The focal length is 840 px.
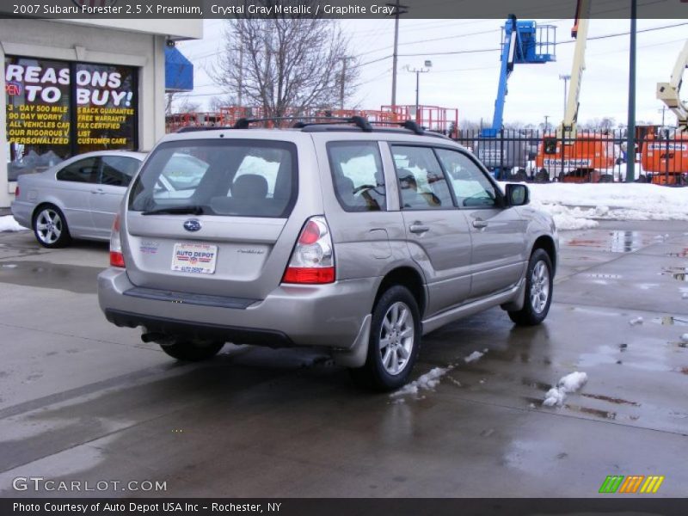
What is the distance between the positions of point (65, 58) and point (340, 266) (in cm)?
1492

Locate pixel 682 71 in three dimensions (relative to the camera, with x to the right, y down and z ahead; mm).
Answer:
(12162, -6691, 30266)

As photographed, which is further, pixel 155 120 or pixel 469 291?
pixel 155 120

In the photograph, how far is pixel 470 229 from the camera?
6.79m

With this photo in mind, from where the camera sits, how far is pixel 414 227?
602cm

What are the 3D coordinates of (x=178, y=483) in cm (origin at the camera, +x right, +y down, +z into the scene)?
(-85, 116, 433)

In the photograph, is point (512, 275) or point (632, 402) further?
point (512, 275)

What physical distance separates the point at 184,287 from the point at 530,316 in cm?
377

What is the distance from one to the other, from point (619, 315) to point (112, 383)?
16.7 ft

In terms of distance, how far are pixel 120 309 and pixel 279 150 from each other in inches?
60.2

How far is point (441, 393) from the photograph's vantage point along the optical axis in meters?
5.93

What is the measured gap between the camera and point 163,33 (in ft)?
64.6

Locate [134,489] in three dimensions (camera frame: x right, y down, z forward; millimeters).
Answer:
(-1062, 1175, 4270)

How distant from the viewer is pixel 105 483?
4.33 metres

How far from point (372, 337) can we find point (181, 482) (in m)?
1.73

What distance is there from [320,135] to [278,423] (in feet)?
6.24

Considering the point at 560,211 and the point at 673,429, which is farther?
the point at 560,211

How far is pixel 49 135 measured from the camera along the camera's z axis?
1841cm

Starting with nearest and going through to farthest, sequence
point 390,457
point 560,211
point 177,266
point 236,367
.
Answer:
point 390,457, point 177,266, point 236,367, point 560,211

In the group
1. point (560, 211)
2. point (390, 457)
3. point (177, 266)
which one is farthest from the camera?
point (560, 211)

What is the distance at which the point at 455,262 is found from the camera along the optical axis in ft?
21.5

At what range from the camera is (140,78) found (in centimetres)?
2006

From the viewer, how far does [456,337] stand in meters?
7.68
